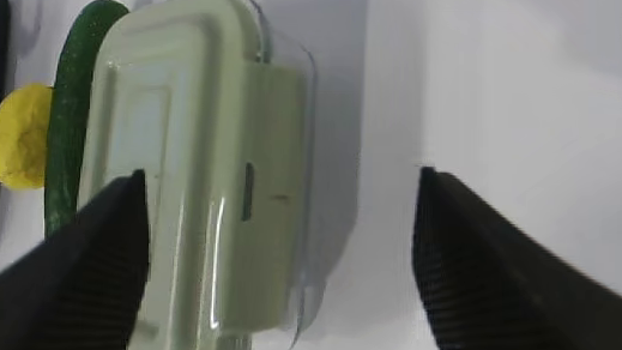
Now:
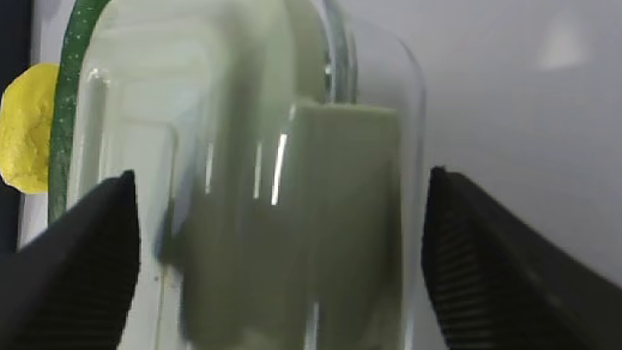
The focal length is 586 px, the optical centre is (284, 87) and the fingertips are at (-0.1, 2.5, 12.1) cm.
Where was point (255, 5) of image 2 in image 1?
[220, 14]
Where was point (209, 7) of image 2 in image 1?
[191, 17]
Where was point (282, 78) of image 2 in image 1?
[235, 52]
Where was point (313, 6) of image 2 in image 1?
[252, 17]
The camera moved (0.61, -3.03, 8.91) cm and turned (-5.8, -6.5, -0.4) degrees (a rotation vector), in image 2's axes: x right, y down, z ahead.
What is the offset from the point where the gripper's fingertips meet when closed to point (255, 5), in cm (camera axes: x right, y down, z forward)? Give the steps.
In image 1: (220, 14)
Lens distortion: small
Corrected for the turn = (220, 14) rotated by (5.8, 6.5, 0.4) degrees = (287, -47)
Shift in y = -47 - 5 = -52 px
Pixels from centre = -47 - 87 = -134 px
Depth = (focal length * move down - pixels from centre * move ahead) / shift = (586 * (-3.03) - (-134) * 8.91) / (-52) = (-1775.58 - (-1193.94)) / (-52) = -581.64 / (-52) = 11.2 cm
Right of the camera = (x - centre x) * depth / focal length = (255 - 284) * 11.2 / 586 = -0.6 cm
Down from the camera = (y - centre y) * depth / focal length = (5 - 87) * 11.2 / 586 = -1.6 cm
Offset = (right, down, depth) - fingertips = (-0.6, -1.6, 11.2) - (-0.1, 2.5, 12.1) = (-0.5, -4.1, -0.9) cm
Between the fingers? no
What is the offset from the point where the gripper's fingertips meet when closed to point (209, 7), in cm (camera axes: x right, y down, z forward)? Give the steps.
In image 1: (191, 17)
Lens distortion: small
Corrected for the turn = (191, 17) rotated by (5.8, 6.5, 0.4) degrees = (258, -43)
Shift in y = -43 - 7 = -50 px
Pixels from centre = -43 - 87 = -130 px
Depth = (focal length * move down - pixels from centre * move ahead) / shift = (586 * (-3.03) - (-130) * 8.91) / (-50) = (-1775.58 - (-1158.3)) / (-50) = -617.28 / (-50) = 12.3 cm
Right of the camera = (x - centre x) * depth / focal length = (209 - 284) * 12.3 / 586 = -1.6 cm
Down from the camera = (y - centre y) * depth / focal length = (7 - 87) * 12.3 / 586 = -1.7 cm
Offset = (right, down, depth) - fingertips = (-1.6, -1.7, 12.3) - (-0.1, 2.5, 12.1) = (-1.5, -4.2, 0.2) cm
Between the fingers? no
